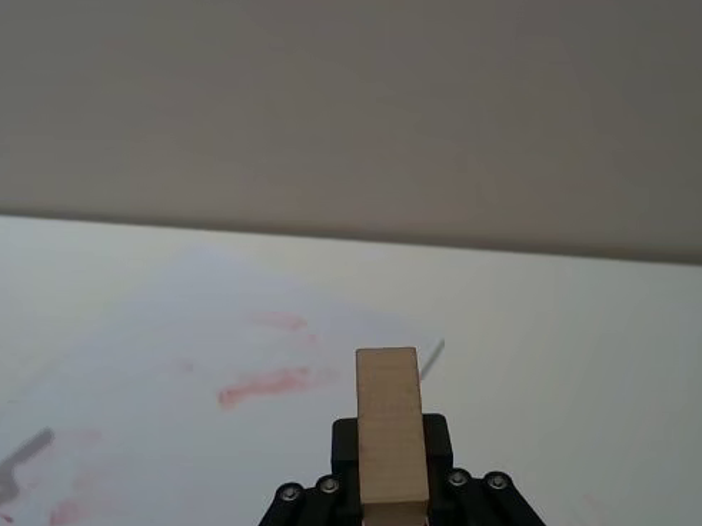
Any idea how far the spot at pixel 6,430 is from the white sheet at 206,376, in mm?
116
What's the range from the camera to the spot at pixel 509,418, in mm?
294
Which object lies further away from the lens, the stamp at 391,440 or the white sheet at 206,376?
white sheet
